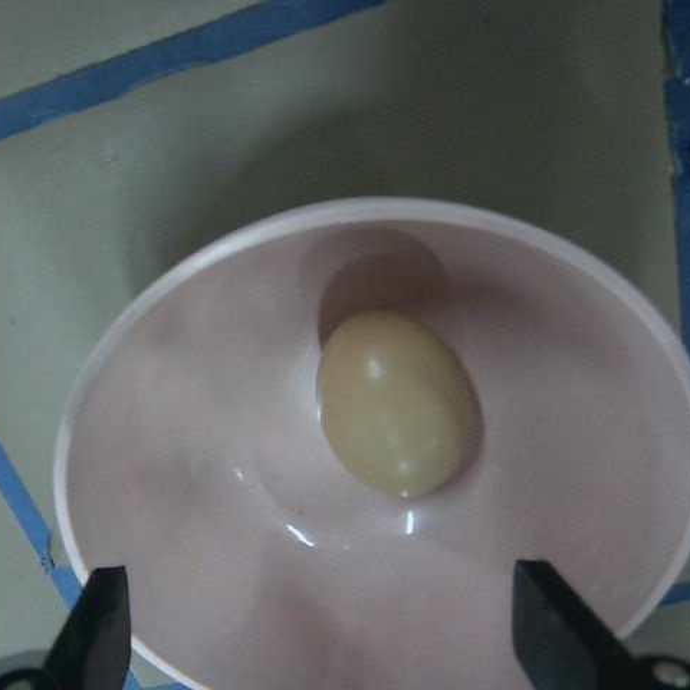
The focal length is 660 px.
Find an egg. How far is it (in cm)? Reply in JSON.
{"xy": [396, 398], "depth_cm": 18.2}
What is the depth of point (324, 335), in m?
0.204
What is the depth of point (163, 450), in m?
0.196
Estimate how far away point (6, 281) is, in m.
0.208
